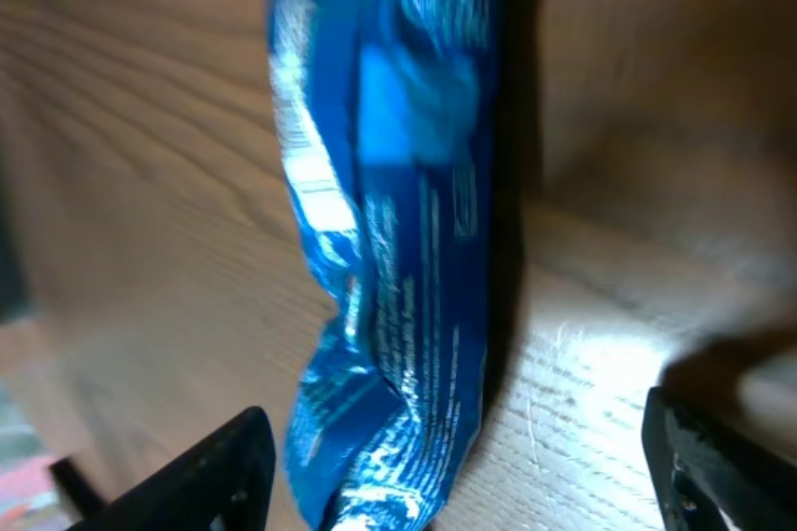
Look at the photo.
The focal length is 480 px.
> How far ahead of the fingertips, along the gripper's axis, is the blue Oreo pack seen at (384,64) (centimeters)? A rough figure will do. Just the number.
1
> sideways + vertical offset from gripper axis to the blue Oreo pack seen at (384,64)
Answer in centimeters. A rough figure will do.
1 left, 7 up
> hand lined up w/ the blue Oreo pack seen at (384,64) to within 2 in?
Nope
